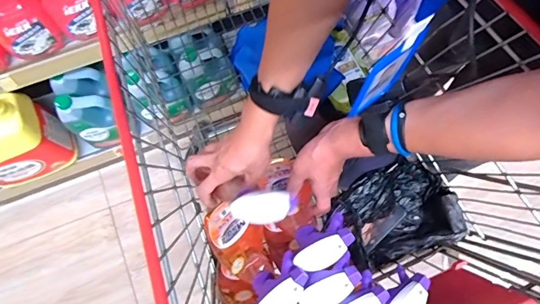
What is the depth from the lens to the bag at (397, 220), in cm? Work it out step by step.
Edges: (349, 248), (457, 195)
True span across the line of sight: about 21.5 cm
Span in pixels = sqrt((457 - 349)^2 + (248 - 195)^2) = 120 px
Focal length: about 390 px
Distance = focal length * true span / span in pixels = 390 * 21.5 / 120 = 69.9 cm
